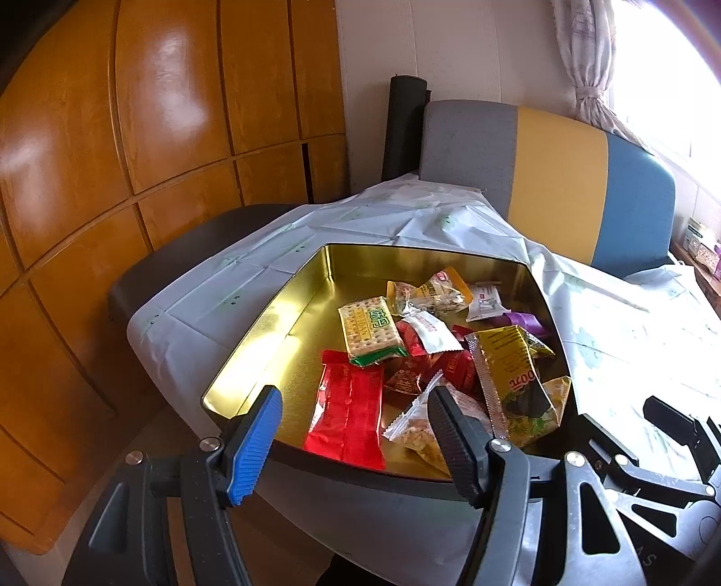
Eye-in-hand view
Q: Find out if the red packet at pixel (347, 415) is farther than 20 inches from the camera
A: No
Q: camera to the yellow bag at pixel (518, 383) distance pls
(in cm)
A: 17.2
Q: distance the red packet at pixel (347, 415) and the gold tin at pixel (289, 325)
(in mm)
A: 139
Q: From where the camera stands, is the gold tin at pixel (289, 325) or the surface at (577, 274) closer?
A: gold tin at pixel (289, 325)
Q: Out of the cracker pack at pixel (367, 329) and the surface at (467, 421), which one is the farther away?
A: cracker pack at pixel (367, 329)
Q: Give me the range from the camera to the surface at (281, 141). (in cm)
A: 93.8
